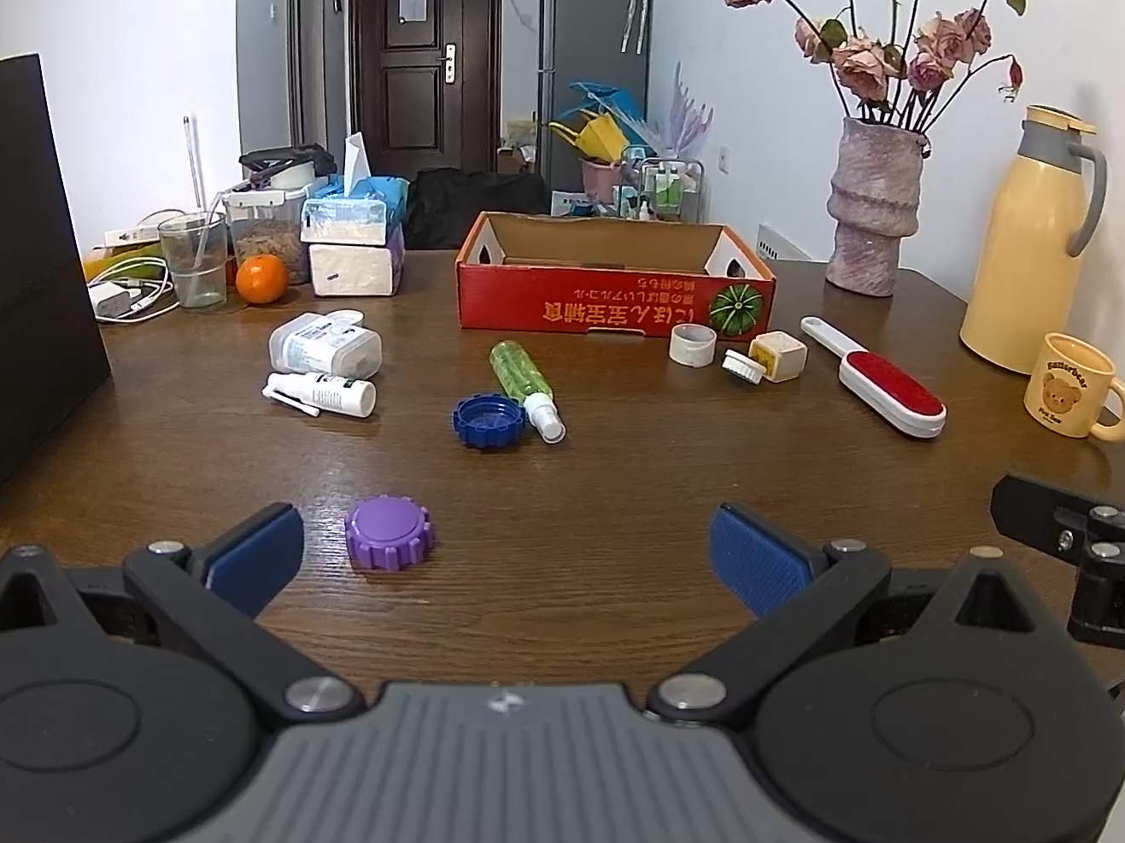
If the robot must leave behind whichever item appears nearer the top of the photo, which of the orange at (262, 280) or the purple cap at (390, 535) does it take?
the purple cap
If you read the image row by row starting at the bottom edge, which of the orange at (262, 280) or the purple cap at (390, 535) comes up first?
the purple cap
If you ran a tape measure from the lens to each object, which of the purple cap at (390, 535) or the orange at (262, 280) would give the larger reading?
the orange
